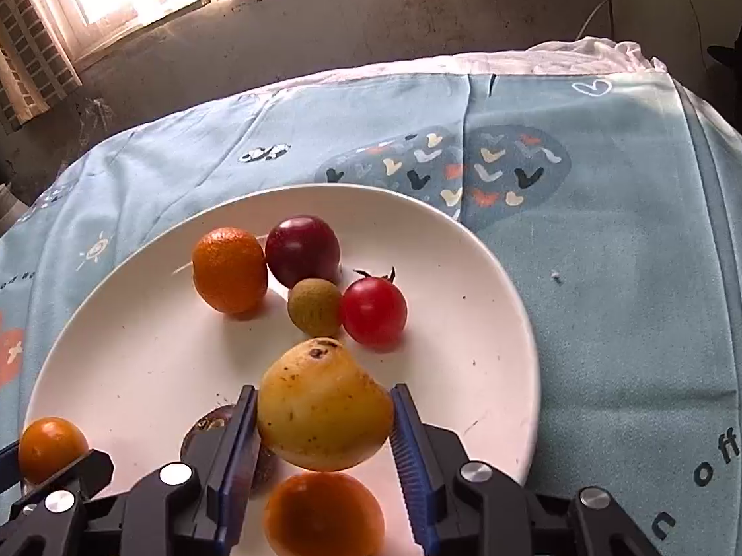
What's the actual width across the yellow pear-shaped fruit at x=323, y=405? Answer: ~3.7 centimeters
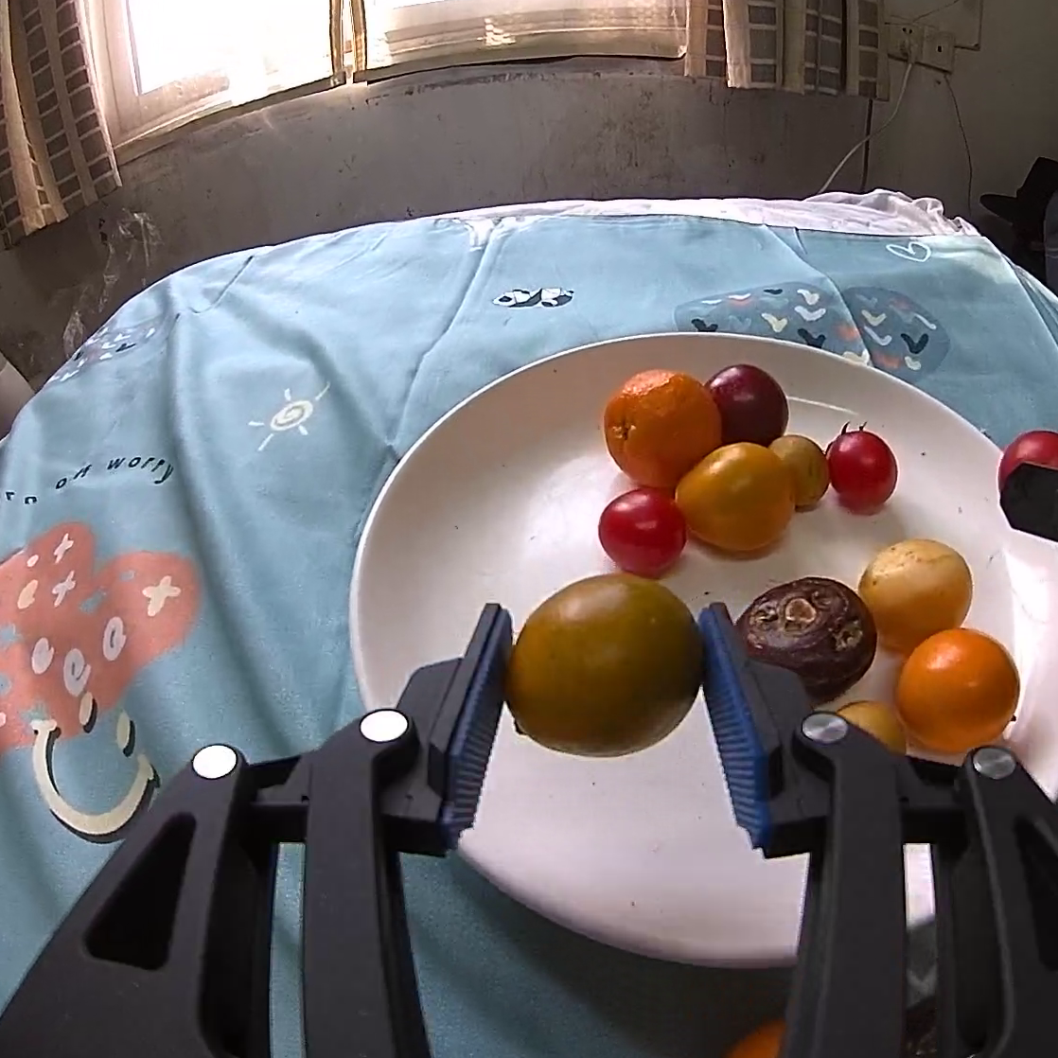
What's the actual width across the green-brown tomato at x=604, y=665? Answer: ~3.7 centimeters
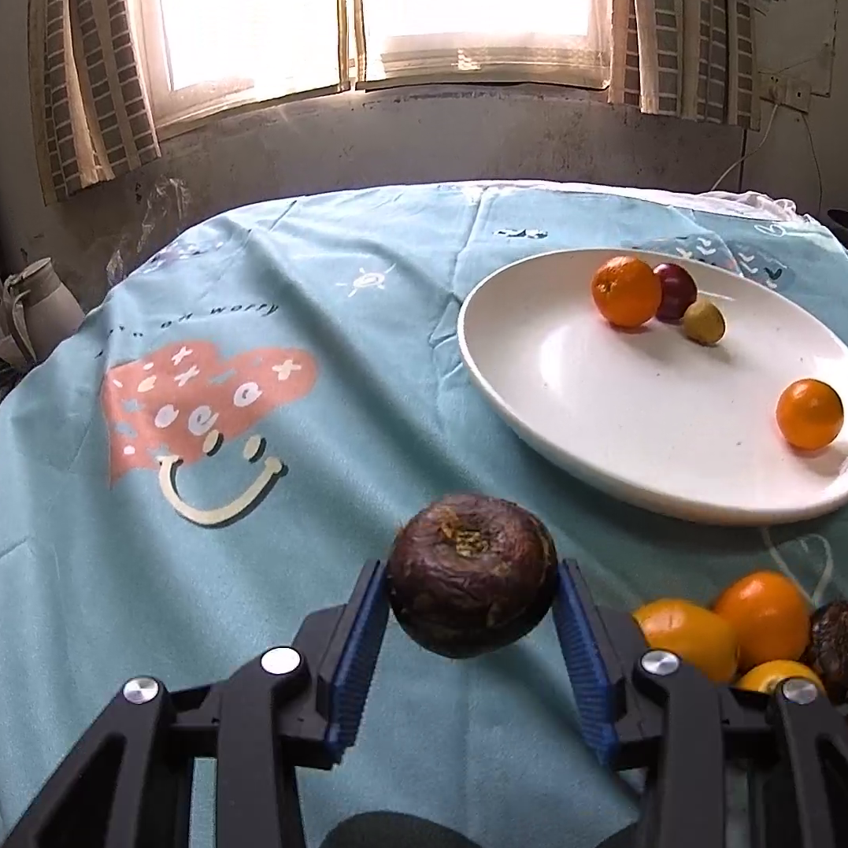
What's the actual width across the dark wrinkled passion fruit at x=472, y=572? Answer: ~4.0 centimeters
